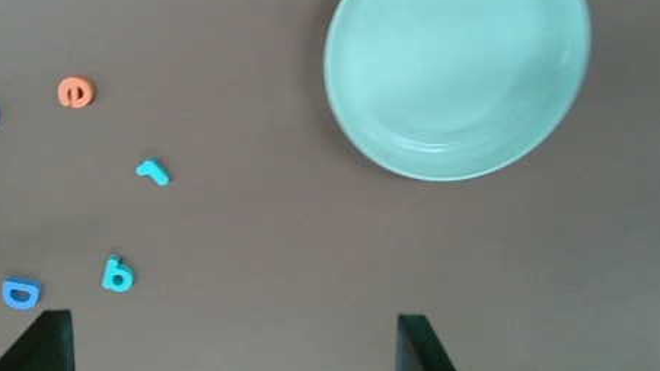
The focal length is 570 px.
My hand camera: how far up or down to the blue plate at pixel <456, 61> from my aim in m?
Aligning the fingers with the blue plate at pixel <456, 61>, as seen in the wrist camera, takes a vertical move of 0.07 meters up.
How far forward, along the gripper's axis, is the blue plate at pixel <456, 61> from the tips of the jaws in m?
The blue plate at pixel <456, 61> lies ahead of the gripper tips, along the gripper axis, by 0.29 meters.
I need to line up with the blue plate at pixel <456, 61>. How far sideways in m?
The lateral offset of the blue plate at pixel <456, 61> from the gripper fingertips is 0.15 meters to the right.
